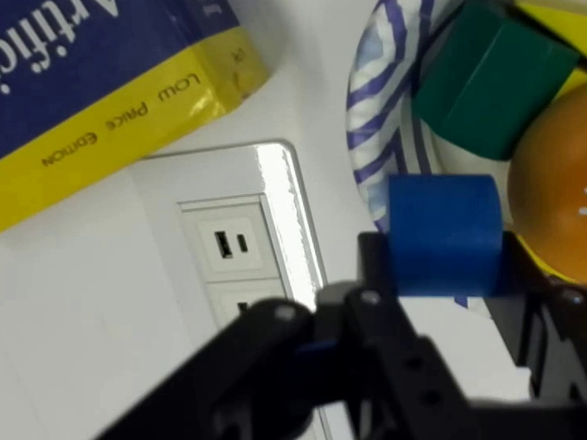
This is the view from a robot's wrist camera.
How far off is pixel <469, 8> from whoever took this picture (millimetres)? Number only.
174
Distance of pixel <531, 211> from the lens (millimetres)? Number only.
177
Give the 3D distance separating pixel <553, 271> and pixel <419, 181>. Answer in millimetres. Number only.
67
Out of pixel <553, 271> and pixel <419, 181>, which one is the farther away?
pixel <553, 271>
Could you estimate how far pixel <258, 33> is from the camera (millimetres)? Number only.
220
